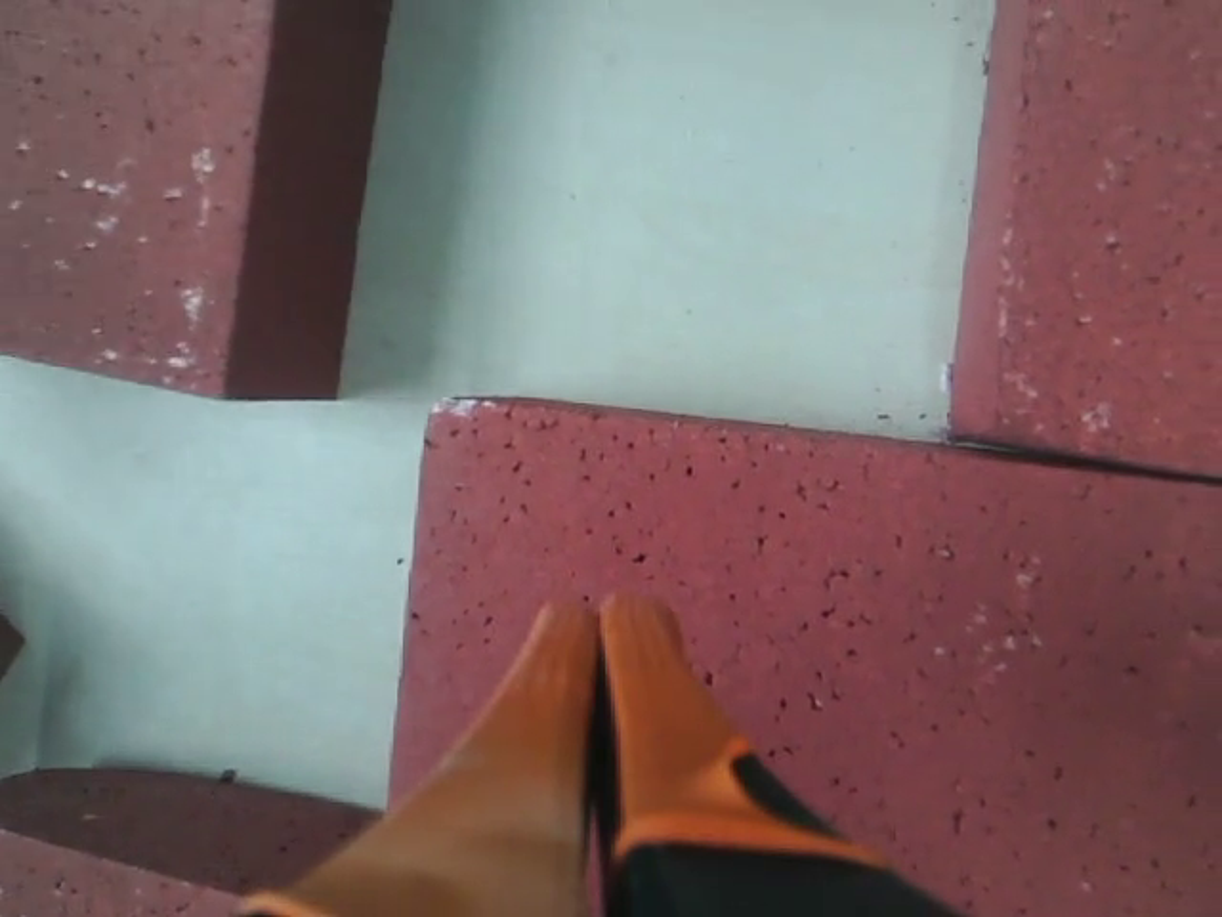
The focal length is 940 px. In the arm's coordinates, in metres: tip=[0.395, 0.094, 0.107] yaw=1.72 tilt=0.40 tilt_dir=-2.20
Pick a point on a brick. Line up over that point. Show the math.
Brick: pixel (184, 161)
Going straight down, the gripper lands at: (704, 547)
Gap right in the image ~ -0.126 m
Gap up in the image ~ 0.082 m
Image right, in the arm's axes = (cos(yaw), sin(yaw)) = (cos(1.72), sin(1.72)) = (-0.149, 0.989)
Image up, in the arm's axes = (-sin(yaw), cos(yaw)) = (-0.989, -0.149)
Move = gap right * image right + gap up * image up = -0.126 * (-0.149, 0.989) + 0.082 * (-0.989, -0.149) = (-0.062, -0.137) m
Target = tip + move = (0.395, 0.094) + (-0.062, -0.137) = (0.333, -0.043) m
Distance to move = sqrt((-0.062)**2 + (-0.137)**2) = 0.150 m
Already lined up (within 0.02 m)? 0.150 >= 0.02, so no
